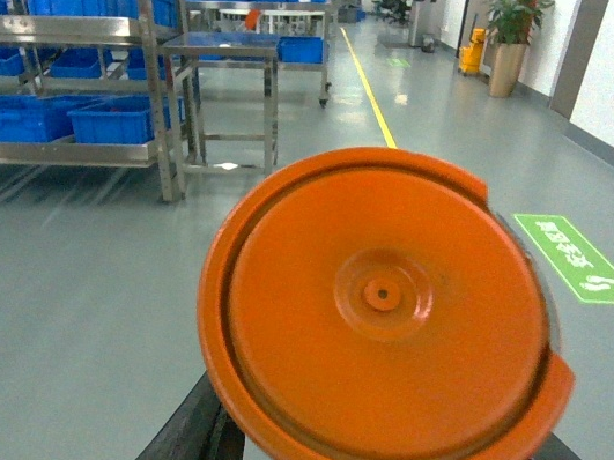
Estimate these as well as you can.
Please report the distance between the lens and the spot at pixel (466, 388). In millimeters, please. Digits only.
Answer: 66
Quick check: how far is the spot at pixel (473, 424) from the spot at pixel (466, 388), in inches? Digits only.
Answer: 0.2
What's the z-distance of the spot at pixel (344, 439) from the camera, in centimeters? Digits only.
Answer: 6.3
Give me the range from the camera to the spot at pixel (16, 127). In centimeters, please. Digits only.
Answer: 216.3
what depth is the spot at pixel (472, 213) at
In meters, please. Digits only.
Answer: 0.067
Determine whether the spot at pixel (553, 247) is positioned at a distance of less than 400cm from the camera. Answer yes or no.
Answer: Yes.
